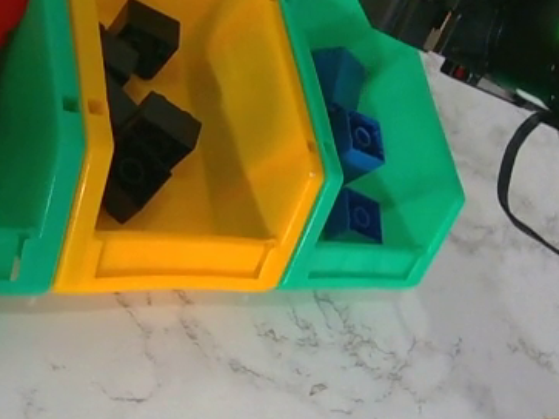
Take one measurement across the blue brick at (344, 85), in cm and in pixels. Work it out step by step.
Physical size ≈ 4.0 cm
Endpoints: (335, 49), (351, 110)
Size in the image = √((351 − 335)² + (110 − 49)²) = 63 px
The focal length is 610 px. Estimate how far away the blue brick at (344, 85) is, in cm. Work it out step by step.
Distance = focal length × physical size ÷ size in the image = 610 × 4.0 ÷ 63 = 38.7 cm
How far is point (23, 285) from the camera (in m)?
0.235
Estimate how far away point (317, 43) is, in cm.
39.2
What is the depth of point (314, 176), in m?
0.284
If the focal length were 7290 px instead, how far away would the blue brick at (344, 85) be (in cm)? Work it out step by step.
Distance = focal length × physical size ÷ size in the image = 7290 × 4.0 ÷ 63 = 462.9 cm
